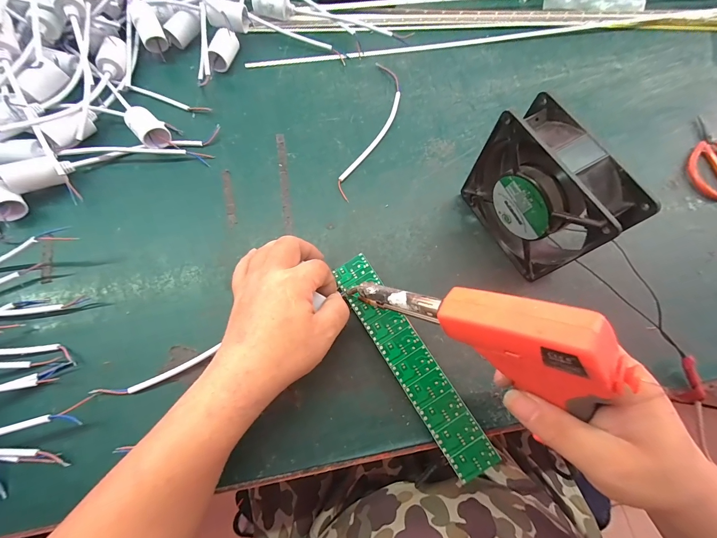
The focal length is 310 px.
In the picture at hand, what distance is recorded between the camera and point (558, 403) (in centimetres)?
18.4

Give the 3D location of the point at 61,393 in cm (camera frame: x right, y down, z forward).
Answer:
(-25.2, 10.5, 26.4)

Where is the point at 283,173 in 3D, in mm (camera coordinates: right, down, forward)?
(-85, -107, 348)

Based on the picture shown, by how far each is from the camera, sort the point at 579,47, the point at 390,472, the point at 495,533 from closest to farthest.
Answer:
the point at 495,533 < the point at 390,472 < the point at 579,47

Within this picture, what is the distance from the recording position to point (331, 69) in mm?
401

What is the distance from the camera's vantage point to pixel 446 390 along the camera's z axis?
10.22 inches

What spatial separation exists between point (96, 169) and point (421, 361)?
40.4cm

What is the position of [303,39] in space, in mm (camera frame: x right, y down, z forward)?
(-72, -303, 410)

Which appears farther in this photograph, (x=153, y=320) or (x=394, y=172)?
(x=394, y=172)

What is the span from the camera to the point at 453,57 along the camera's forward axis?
0.418 metres

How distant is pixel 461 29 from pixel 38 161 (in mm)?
530

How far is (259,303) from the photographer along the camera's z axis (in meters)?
0.224

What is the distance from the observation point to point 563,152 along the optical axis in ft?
0.717

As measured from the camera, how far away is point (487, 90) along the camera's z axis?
1.303 ft

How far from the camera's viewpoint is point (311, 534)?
338mm

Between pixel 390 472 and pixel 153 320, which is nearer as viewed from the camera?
pixel 153 320

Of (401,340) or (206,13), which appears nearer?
(401,340)

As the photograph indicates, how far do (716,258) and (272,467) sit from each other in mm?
479

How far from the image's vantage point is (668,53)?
0.420 meters

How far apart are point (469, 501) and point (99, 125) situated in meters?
0.553

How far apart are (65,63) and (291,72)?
25.4 centimetres

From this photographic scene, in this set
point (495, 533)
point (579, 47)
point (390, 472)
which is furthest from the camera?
point (579, 47)

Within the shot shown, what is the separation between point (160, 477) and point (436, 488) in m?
0.229
